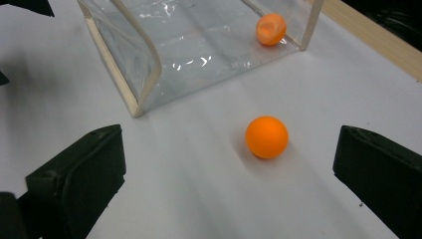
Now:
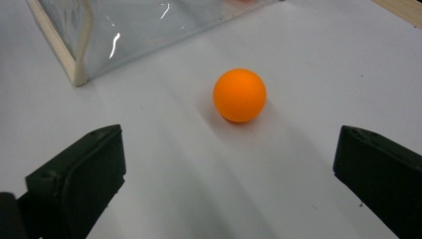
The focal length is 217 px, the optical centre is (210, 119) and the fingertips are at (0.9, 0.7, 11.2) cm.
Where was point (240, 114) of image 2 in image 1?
[266, 151]
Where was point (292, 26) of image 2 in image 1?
[310, 74]
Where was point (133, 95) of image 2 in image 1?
[179, 128]
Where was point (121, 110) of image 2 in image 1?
[170, 140]
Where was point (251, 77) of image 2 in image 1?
[276, 123]
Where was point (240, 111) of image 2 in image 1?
[266, 149]
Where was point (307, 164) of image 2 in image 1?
[318, 197]
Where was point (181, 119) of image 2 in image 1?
[218, 153]
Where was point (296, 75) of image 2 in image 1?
[312, 119]
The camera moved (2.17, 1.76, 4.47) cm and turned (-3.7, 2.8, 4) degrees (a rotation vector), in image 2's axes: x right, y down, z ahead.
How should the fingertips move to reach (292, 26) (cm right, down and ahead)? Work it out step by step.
Same point in image 1: (310, 74)
Lens distortion: small
With the camera's turn undone = (310, 74) rotated by (3.7, -2.8, -4) degrees = (295, 54)
Shift in y = 54 - 26 = 28 px
Pixels from centre = 54 - 119 = -65 px
Depth = (focal length * move down - pixels from centre * move ahead) / shift = (217 * 1.76 - (-65) * 4.47) / 28 = (381.92 - (-290.55)) / 28 = 672.47 / 28 = 24.0 cm
Right of the camera = (x - centre x) * depth / focal length = (292 - 210) * 24.0 / 217 = 9.1 cm
Down from the camera = (y - centre y) * depth / focal length = (26 - 119) * 24.0 / 217 = -10.3 cm
Offset = (right, down, depth) - fingertips = (9.1, -10.3, 24.0) - (0.9, 0.7, 11.2) = (8.2, -11.0, 12.8) cm
Between the fingers? no
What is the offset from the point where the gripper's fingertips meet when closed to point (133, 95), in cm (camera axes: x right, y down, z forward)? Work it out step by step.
Same point in image 1: (179, 128)
Lens distortion: small
With the camera's turn undone = (179, 128) rotated by (3.7, -2.8, -4) degrees = (168, 117)
Shift in x = 168 - 133 = 35 px
Pixels from centre = 168 - 210 = -42 px
Depth = (focal length * move right - pixels from centre * move ahead) / shift = (217 * 2.17 - (-42) * 4.47) / 35 = (470.89 - (-187.74)) / 35 = 658.63 / 35 = 18.8 cm
Right of the camera = (x - centre x) * depth / focal length = (133 - 210) * 18.8 / 217 = -6.7 cm
Down from the camera = (y - centre y) * depth / focal length = (95 - 119) * 18.8 / 217 = -2.1 cm
Offset = (right, down, depth) - fingertips = (-6.7, -2.1, 18.8) - (0.9, 0.7, 11.2) = (-7.6, -2.8, 7.6) cm
Between the fingers? no
